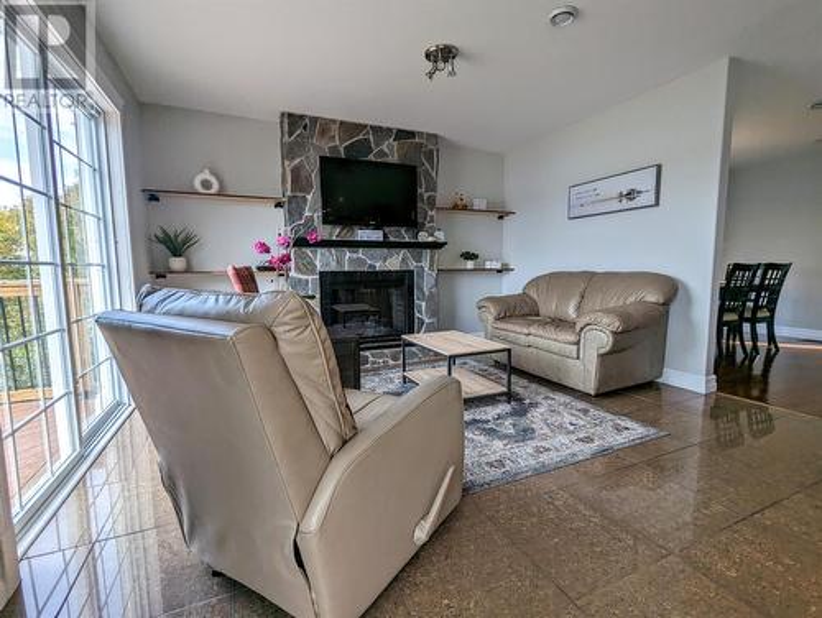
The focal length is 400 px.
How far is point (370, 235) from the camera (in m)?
4.273
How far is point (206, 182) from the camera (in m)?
3.762
